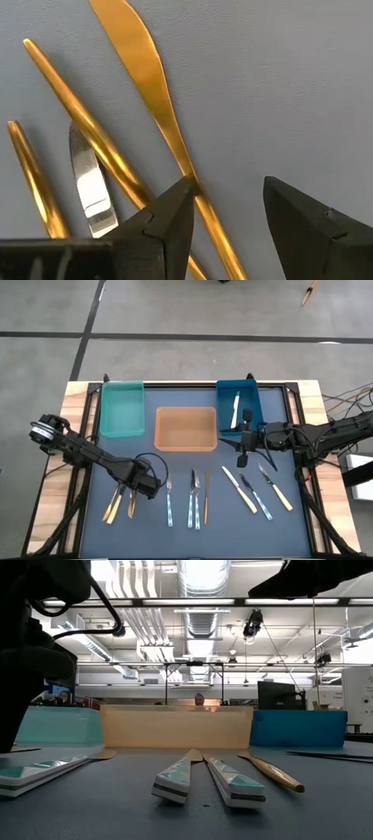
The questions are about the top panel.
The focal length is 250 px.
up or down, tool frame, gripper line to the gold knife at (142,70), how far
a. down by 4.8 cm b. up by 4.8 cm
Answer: b.
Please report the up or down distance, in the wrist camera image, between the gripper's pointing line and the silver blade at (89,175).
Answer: up by 0.3 cm
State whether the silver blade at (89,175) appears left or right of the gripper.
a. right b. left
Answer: b.
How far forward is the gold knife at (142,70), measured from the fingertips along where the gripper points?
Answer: 0.8 cm
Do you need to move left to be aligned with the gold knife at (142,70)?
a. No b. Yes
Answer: b.
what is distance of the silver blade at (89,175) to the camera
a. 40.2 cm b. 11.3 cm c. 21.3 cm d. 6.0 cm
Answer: b.
